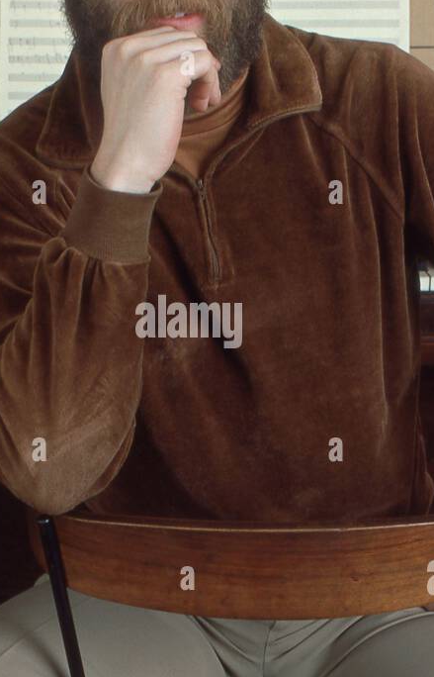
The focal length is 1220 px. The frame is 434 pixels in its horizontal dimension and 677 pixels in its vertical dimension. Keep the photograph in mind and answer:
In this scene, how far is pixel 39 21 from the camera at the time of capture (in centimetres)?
204

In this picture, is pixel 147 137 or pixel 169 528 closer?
pixel 169 528

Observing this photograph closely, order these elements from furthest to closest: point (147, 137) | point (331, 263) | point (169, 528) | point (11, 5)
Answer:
point (11, 5)
point (331, 263)
point (147, 137)
point (169, 528)

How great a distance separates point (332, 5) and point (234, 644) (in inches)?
44.4

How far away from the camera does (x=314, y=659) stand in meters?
1.35

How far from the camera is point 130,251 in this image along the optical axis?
1.21 metres

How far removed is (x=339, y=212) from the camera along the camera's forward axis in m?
1.45

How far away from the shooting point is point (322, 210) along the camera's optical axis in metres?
1.45

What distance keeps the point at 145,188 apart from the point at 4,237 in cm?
25

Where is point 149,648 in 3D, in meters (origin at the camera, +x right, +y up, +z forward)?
(-0.07, -0.33, 1.31)

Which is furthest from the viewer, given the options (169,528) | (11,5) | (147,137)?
(11,5)

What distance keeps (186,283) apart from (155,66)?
1.02 feet

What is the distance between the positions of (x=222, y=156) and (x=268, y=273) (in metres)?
0.15

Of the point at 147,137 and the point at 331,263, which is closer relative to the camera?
the point at 147,137

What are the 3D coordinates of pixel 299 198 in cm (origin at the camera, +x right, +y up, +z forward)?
(10, 17, 145)

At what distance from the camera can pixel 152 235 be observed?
4.76ft

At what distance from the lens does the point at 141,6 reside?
1.39 m

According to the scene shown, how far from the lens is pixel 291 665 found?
1.35 metres

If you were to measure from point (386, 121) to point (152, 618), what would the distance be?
0.64 m

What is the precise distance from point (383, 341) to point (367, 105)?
284 millimetres

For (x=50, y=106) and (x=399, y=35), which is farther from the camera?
(x=399, y=35)

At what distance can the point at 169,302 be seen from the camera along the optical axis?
1439mm

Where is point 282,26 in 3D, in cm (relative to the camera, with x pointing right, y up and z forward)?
(8, 39, 155)
